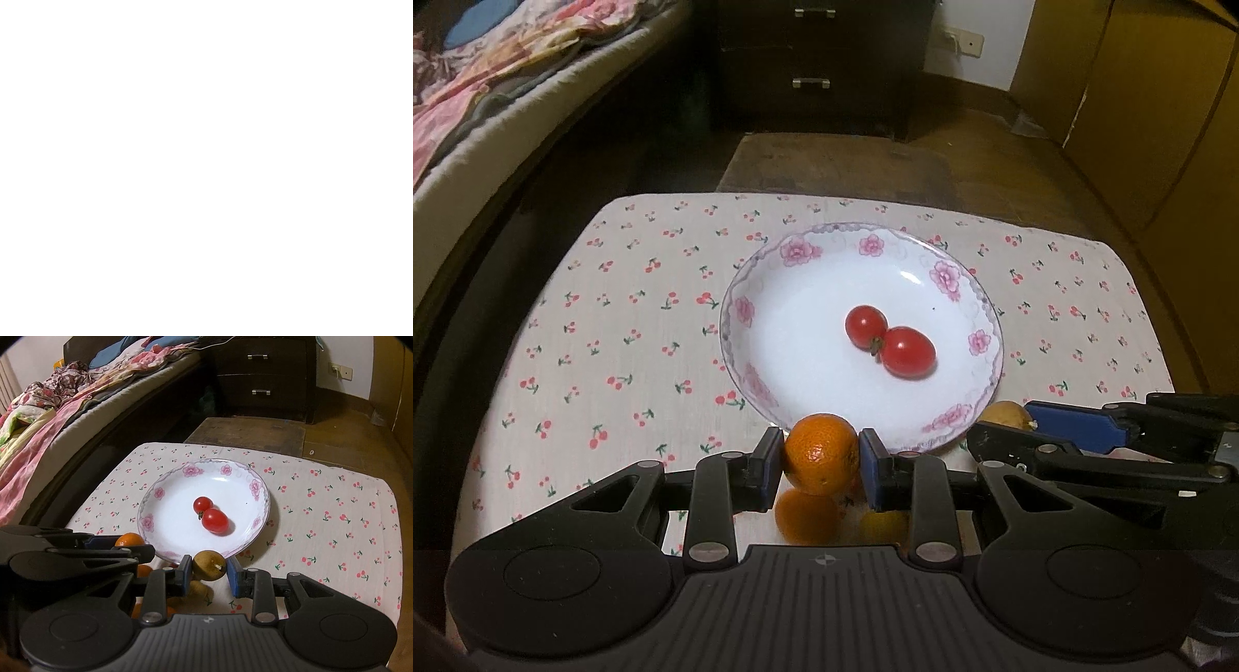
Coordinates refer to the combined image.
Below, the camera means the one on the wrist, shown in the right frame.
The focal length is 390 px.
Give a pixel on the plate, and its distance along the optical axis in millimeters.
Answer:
(774, 382), 238 millimeters

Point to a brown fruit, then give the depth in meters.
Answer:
[1002,413], 0.161 meters

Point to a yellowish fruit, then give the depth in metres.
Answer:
(883, 525), 0.189 metres

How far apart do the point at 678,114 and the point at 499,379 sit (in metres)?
0.690

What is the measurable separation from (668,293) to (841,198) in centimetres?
18.6

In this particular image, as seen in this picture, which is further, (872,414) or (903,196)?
(903,196)

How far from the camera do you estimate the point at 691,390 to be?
0.242 m

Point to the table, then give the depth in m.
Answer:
(619, 330), 0.263 m

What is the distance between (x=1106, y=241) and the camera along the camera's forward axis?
0.758m

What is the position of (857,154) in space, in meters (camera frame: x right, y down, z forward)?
(0.040, -0.244, 0.439)

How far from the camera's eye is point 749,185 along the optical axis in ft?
1.275

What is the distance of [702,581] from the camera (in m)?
0.052

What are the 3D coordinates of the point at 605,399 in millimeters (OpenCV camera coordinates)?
(-149, 34, 232)

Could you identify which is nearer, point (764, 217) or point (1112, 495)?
point (1112, 495)

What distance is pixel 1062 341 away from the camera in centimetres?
28.3

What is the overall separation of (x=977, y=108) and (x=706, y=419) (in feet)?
4.841

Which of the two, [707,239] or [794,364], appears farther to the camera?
[707,239]

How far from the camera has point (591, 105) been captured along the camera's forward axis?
1.190 ft

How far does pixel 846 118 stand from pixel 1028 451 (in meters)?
1.014

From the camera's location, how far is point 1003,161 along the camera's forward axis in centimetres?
98.0

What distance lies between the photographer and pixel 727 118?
88.2 cm
